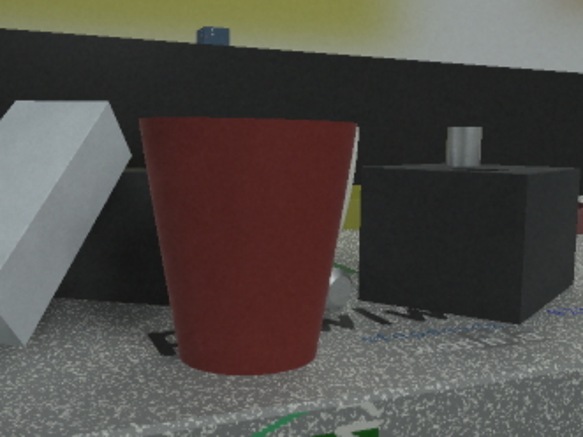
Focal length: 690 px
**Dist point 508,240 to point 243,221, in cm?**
~12cm

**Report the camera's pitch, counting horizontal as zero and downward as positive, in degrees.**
~6 deg

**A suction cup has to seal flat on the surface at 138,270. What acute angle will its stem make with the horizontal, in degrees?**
~0 deg

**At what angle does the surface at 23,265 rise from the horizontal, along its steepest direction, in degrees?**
~90 deg

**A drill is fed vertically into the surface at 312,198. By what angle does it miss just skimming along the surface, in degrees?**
~9 deg

